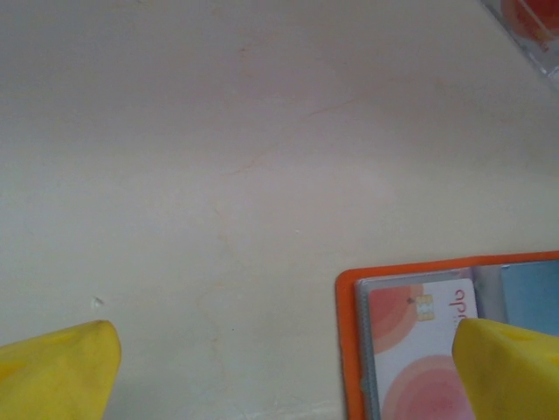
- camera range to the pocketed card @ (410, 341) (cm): 15.9
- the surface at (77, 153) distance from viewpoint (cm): 14.4
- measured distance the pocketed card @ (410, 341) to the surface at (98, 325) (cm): 13.3
